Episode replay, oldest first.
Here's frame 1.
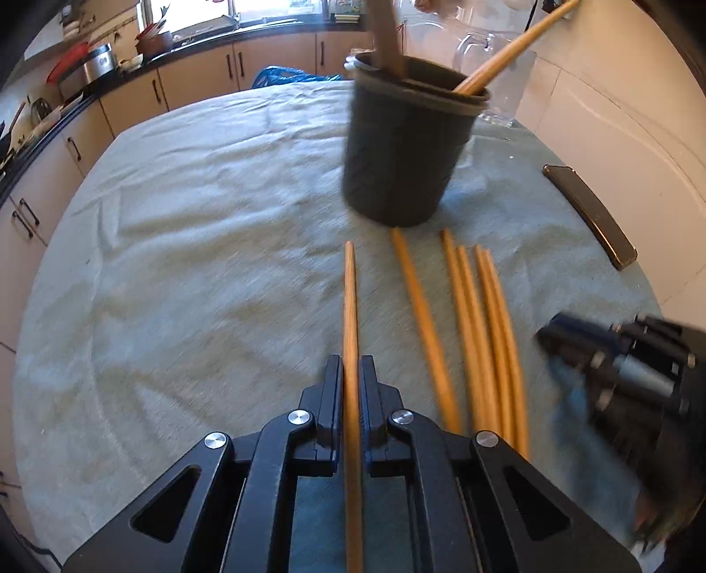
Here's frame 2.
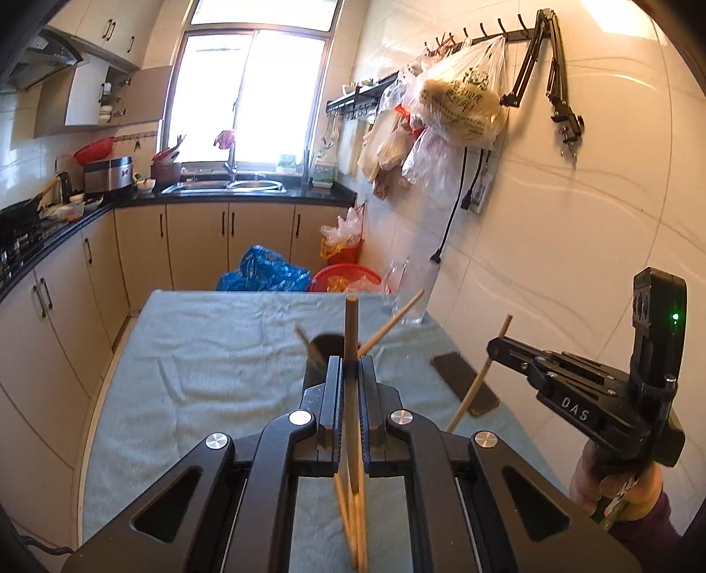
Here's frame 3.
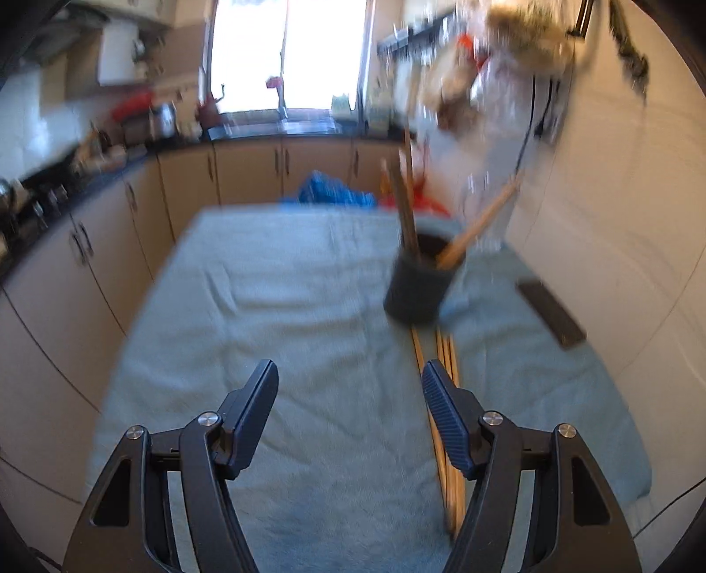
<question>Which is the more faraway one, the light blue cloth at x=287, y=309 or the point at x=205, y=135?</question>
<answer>point at x=205, y=135</answer>
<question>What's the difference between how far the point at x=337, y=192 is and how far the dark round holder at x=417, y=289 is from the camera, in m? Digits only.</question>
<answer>0.575</answer>
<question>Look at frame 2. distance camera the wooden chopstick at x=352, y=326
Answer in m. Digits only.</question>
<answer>0.116</answer>
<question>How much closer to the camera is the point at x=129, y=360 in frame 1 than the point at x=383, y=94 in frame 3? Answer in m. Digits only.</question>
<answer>1.303</answer>
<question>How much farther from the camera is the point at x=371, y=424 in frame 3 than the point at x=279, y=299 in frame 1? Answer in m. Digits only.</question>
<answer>0.086</answer>
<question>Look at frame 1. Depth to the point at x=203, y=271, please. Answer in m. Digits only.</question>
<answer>0.151</answer>
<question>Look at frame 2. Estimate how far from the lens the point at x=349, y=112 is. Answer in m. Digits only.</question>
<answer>1.472</answer>
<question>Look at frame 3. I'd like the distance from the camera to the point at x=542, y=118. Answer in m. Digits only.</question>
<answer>0.464</answer>
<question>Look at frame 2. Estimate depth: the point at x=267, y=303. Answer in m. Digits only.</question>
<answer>0.608</answer>
